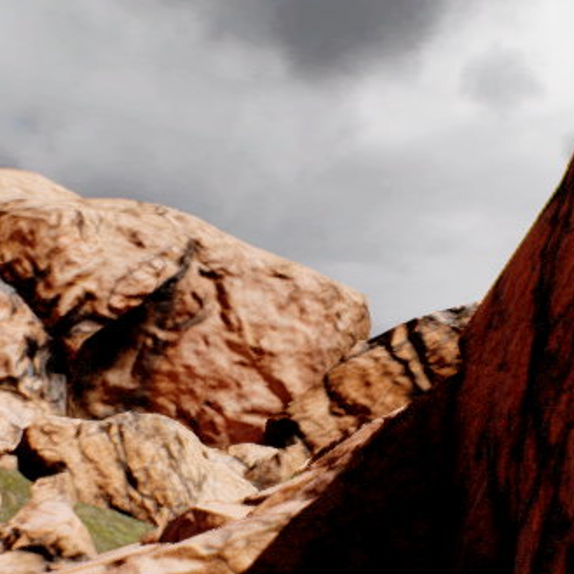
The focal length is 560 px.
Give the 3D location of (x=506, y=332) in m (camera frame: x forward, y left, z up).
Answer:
(11.46, -4.65, -0.99)

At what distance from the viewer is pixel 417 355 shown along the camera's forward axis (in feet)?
130

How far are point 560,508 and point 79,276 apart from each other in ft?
116

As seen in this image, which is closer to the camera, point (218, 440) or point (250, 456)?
point (250, 456)

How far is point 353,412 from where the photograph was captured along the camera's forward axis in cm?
3758

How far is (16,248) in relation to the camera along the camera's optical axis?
1484 inches

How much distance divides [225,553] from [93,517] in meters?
15.2

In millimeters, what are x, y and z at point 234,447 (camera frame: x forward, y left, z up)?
(34094, 3199, -10093)

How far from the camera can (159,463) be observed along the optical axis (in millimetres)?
27262

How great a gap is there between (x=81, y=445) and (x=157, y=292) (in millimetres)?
16059

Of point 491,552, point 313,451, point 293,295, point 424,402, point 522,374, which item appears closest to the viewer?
point 491,552

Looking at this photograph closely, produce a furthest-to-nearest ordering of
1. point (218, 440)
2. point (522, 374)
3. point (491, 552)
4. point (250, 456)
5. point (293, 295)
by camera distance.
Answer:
point (293, 295) → point (218, 440) → point (250, 456) → point (522, 374) → point (491, 552)

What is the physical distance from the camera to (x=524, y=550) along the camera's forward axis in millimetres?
6807

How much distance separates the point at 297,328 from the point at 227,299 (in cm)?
577

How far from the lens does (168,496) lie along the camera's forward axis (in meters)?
26.0

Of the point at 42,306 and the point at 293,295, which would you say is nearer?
the point at 42,306

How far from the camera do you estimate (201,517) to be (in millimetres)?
18153

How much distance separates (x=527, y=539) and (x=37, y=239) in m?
36.8

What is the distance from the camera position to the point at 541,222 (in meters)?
12.2

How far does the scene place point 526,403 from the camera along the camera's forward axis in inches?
350

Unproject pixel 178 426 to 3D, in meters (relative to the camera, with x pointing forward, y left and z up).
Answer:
(30.81, 5.95, -7.88)

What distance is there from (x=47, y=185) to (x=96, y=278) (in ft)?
56.7

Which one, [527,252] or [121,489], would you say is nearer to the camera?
[527,252]
